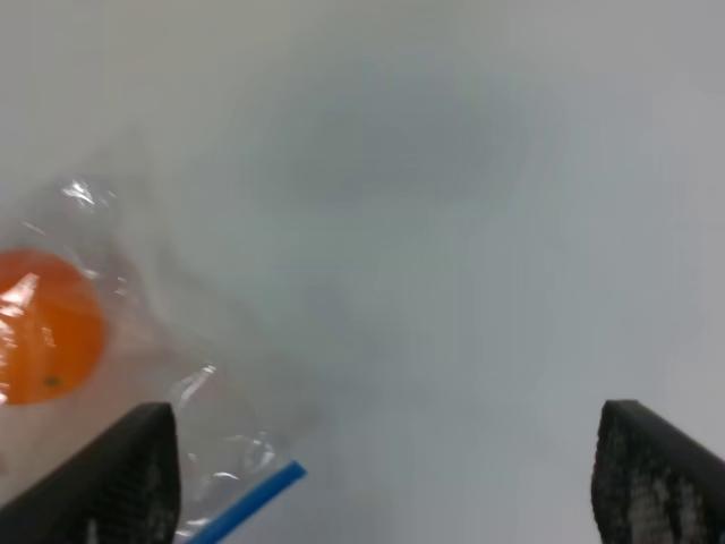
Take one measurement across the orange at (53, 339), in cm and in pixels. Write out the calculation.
Real size: about 7.5 cm
Edges: (53, 255), (53, 398)
Size in pixels = 398 - 255 = 143 px
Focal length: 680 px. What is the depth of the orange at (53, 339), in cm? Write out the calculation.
Distance from the camera = focal length * real size / size in pixels = 680 * 7.5 / 143 = 35.7 cm
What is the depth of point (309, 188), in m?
0.386
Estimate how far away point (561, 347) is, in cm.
33.2
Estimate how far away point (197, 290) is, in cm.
37.1
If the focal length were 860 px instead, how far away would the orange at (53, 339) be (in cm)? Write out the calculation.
Distance from the camera = focal length * real size / size in pixels = 860 * 7.5 / 143 = 45.1 cm
